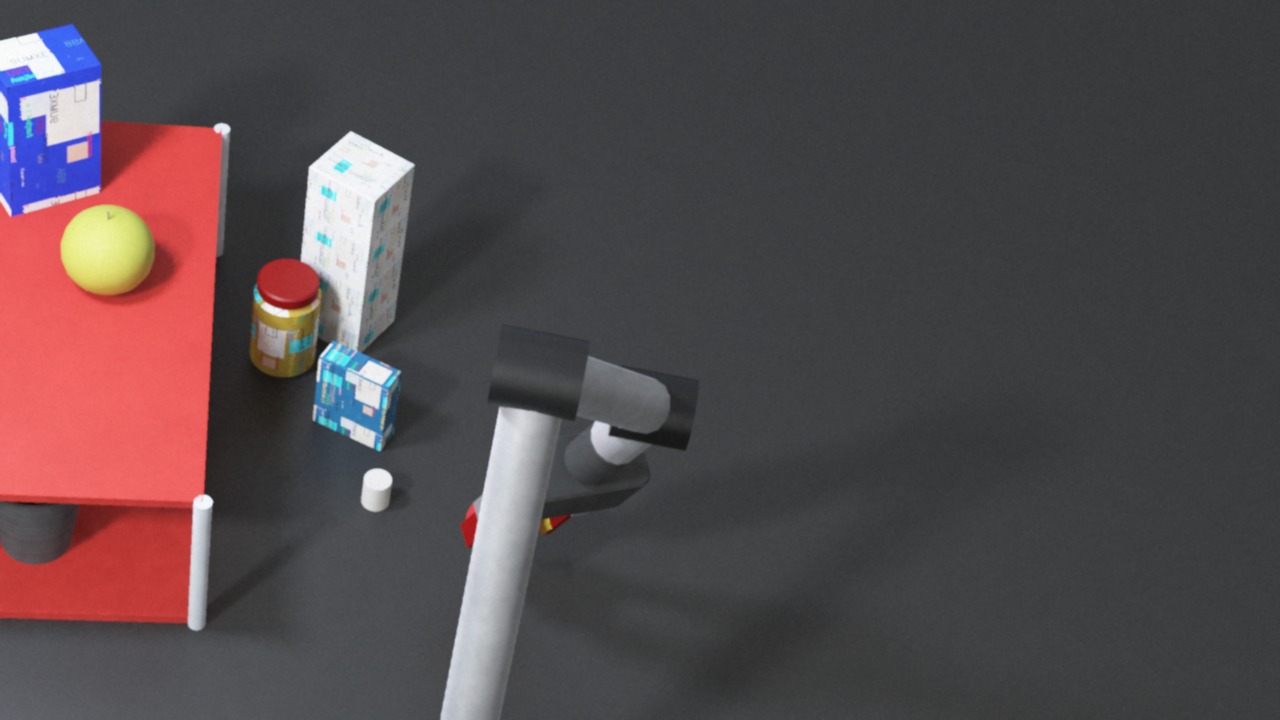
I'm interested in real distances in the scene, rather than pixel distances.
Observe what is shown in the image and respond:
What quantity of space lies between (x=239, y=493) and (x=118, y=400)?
0.681ft

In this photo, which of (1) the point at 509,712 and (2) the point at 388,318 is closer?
(1) the point at 509,712

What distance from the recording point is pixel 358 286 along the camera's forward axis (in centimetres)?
225.8

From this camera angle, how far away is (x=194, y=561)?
1.99 meters

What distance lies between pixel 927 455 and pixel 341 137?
74.6 centimetres

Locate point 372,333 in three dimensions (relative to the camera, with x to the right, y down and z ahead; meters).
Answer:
(-0.273, -0.027, 2.334)

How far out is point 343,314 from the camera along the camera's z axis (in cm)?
229.5

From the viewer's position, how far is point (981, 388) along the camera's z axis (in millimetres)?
2452

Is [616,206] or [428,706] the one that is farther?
[616,206]

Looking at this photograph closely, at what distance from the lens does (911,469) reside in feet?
7.71

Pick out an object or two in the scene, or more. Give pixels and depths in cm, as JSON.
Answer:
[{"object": "jar", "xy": [285, 318], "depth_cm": 222.4}]

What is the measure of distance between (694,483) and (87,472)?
0.63m

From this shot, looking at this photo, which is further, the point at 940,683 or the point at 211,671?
the point at 940,683

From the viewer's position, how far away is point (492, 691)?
173.5 cm

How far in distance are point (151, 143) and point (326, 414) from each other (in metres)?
0.32

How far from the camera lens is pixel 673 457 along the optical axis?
2306 mm

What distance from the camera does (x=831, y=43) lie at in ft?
9.31

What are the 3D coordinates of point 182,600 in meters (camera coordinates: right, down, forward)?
(-0.414, 0.218, 2.069)
